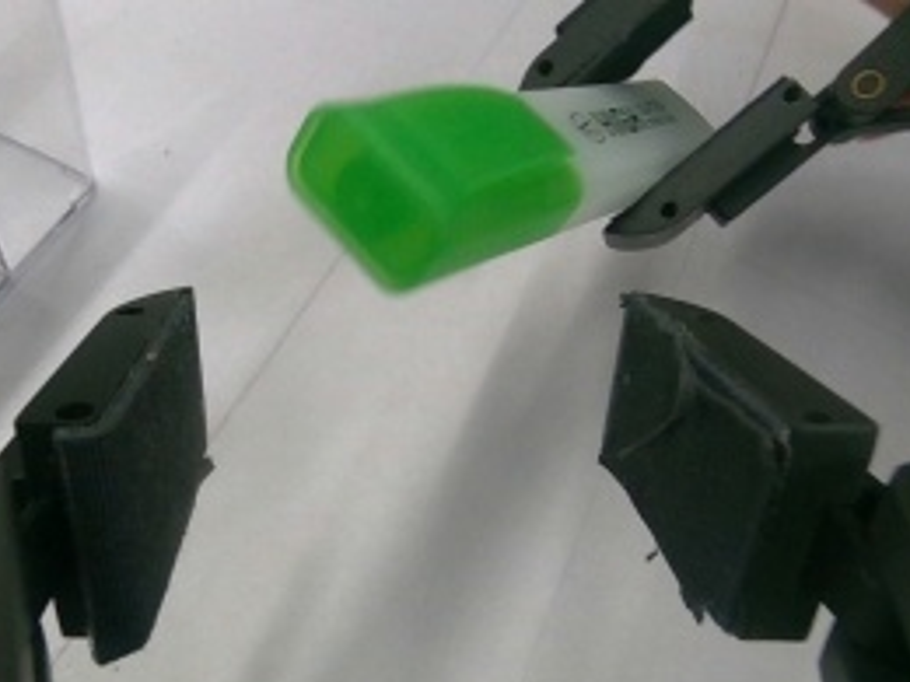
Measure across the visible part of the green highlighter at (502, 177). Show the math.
Real span ≈ 2.4 cm
Edges: (488, 89), (514, 247)
Span in pixels = sqrt((514 - 488)^2 + (247 - 89)^2) = 160 px
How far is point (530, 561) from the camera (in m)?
0.187
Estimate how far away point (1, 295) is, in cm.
20.0
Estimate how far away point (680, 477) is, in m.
0.094
